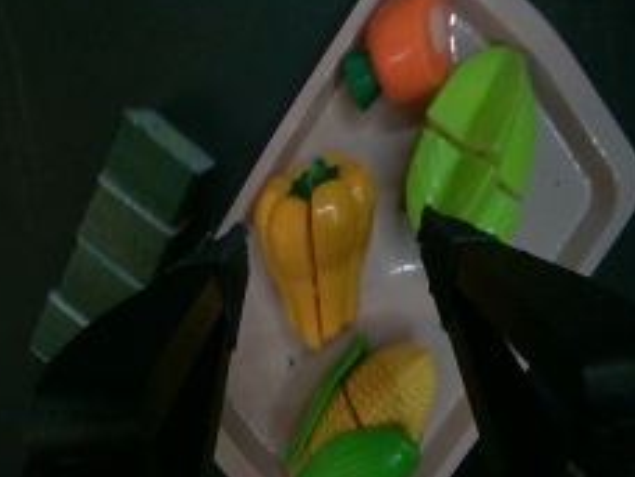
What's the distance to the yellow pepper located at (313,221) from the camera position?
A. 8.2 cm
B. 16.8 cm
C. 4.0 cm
B
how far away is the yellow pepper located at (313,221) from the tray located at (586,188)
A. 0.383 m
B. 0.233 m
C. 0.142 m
C
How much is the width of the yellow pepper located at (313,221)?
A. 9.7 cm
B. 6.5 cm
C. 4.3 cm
C
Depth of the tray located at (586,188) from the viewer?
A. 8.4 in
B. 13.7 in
A
